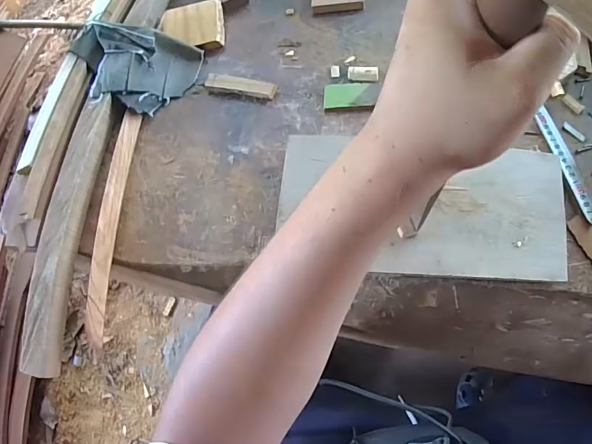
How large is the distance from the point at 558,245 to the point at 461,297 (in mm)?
121

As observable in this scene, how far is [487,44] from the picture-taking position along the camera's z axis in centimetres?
16.5

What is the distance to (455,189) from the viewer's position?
0.451 metres

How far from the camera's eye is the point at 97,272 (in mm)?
486

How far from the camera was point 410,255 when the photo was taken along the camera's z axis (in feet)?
1.420

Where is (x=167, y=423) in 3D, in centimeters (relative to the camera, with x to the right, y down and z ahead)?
(-9.1, 12.7, 26.8)

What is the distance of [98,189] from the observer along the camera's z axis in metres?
0.546

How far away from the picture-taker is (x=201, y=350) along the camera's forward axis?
0.860ft

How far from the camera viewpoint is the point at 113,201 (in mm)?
518

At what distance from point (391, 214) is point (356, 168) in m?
0.028

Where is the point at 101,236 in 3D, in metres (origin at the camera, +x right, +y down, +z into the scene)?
(-0.233, 0.009, 0.500)

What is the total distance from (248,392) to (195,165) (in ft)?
1.131

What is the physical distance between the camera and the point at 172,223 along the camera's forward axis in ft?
1.686

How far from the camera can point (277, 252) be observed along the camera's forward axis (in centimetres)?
23.7

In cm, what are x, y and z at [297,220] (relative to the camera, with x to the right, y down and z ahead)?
(0.1, -0.1, 23.4)
